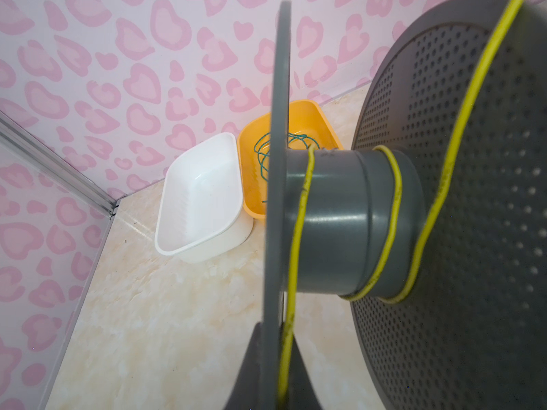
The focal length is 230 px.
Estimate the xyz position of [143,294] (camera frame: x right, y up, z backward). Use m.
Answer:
(-0.229, -0.146, -0.400)

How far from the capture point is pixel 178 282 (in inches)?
15.26

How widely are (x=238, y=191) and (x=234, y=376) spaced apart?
0.283 meters

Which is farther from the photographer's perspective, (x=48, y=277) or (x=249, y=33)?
(x=48, y=277)

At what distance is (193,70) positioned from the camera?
0.473 metres

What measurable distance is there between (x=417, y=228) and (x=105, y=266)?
577 mm

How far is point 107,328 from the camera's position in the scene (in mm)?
386

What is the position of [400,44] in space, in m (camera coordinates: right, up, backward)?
(0.064, 0.075, -0.116)

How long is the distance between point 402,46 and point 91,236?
28.99 inches

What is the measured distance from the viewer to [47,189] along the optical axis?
0.528 meters

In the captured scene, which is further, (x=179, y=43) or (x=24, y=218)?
(x=24, y=218)

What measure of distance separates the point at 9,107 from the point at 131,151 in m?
0.223

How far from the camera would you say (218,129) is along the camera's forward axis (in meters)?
0.569

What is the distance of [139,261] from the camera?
45.2 cm

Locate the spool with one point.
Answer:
[334,219]

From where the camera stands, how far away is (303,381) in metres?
0.064

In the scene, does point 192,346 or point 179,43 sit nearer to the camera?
point 192,346

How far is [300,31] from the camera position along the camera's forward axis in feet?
1.504
